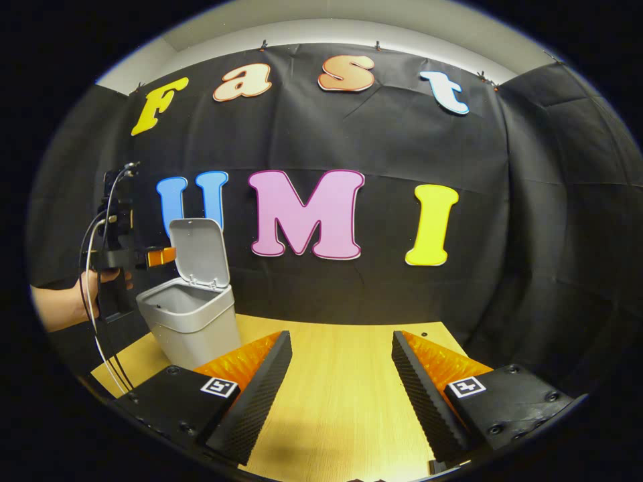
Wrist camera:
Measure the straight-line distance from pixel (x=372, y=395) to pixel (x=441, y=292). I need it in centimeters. Around 51 centimeters.
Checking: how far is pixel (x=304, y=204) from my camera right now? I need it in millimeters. 671 millimeters from the camera.
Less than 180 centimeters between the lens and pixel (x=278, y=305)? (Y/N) Y
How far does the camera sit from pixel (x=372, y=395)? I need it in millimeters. 422 millimeters from the camera.
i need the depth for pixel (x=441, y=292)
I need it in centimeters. 72 centimeters or so.
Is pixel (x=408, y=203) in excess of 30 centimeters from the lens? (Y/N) Y
